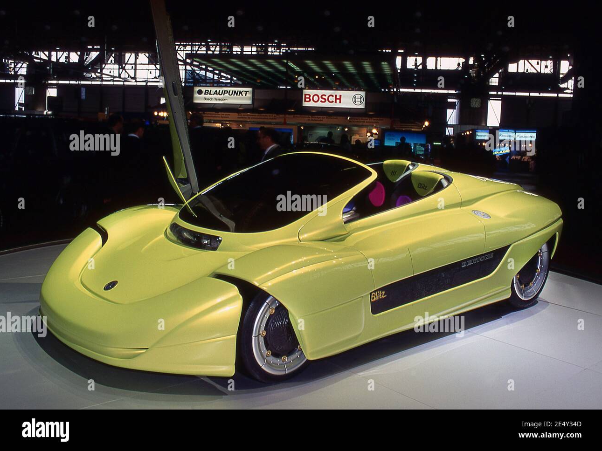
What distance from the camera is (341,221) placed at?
3343 millimetres

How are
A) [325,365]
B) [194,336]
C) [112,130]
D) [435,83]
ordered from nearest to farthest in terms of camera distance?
[194,336] → [325,365] → [112,130] → [435,83]

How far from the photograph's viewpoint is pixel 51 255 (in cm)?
587

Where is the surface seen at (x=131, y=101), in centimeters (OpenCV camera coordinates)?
(-1362, -1000, 4527)

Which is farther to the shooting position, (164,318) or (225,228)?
(225,228)

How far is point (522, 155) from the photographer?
3092 cm

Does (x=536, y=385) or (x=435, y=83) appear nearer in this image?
(x=536, y=385)

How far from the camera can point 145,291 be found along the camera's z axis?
2931 millimetres

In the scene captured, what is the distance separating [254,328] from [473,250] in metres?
1.67

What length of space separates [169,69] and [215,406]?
2.34 m

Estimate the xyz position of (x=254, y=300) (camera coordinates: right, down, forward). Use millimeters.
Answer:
(-228, 366, 2754)

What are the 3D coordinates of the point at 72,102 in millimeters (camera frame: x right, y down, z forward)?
(-18128, -9728, 44554)

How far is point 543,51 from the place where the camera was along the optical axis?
3108 cm

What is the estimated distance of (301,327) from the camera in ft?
9.09

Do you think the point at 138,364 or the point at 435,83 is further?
the point at 435,83

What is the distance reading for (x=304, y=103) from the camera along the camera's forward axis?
2027 cm

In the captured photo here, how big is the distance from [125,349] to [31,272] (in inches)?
114

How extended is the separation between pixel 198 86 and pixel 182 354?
63.0ft

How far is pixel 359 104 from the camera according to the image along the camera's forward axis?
1954 centimetres

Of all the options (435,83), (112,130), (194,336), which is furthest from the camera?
(435,83)

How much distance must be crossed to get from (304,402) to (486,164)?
32.9 feet

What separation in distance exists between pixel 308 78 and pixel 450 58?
19.7m

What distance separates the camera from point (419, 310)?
3.37m
